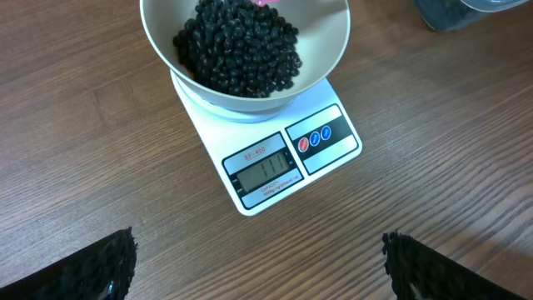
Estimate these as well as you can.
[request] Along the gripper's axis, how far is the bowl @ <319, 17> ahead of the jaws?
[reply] Roughly 22.3 centimeters
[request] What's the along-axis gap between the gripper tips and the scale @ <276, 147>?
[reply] Roughly 18.0 centimeters
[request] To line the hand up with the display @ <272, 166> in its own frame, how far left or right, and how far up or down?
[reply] Right by 0.5 centimeters, down by 6.3 centimeters
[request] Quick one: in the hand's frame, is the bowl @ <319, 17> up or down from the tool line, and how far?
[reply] Up by 7.4 centimeters
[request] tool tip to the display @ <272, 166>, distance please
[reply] Roughly 18.0 centimeters
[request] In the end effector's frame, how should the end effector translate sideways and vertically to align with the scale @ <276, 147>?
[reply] Right by 1.0 centimeters, down by 4.6 centimeters
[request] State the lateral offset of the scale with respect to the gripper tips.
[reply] Right by 1.0 centimeters
